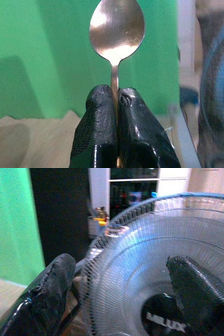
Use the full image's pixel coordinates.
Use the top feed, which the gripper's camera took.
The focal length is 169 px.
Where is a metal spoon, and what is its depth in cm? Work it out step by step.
Location: (116, 22)
Edge pixels: (89, 36), (132, 53)
Apparent size = √((132 - 89)² + (53 - 36)²) = 46 px
Real size ≈ 3.3 cm
Distance from the camera = focal length · real size / apparent size = 169 · 3.3 / 46 = 12.1 cm
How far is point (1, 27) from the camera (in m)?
0.35
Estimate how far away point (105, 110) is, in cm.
7.1
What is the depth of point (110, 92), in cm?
9.6
